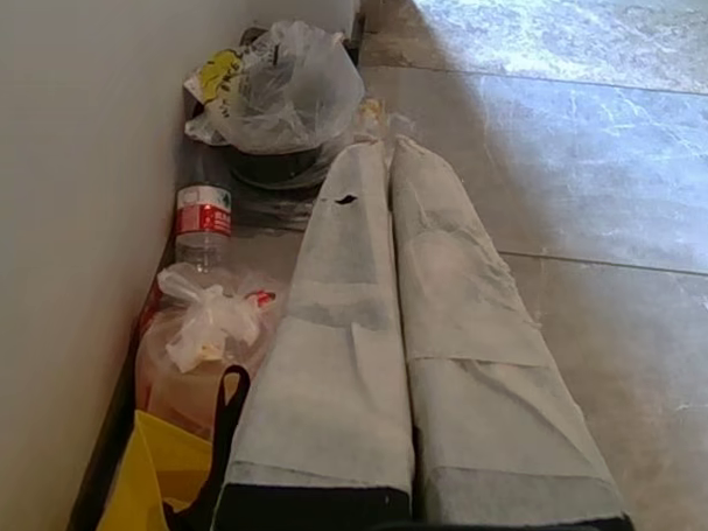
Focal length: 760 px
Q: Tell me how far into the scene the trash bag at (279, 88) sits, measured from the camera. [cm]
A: 91.3 cm
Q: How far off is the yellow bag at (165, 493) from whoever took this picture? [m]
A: 0.553 m
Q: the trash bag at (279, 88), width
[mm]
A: 213 mm
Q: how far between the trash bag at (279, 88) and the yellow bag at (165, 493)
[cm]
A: 50.7 cm
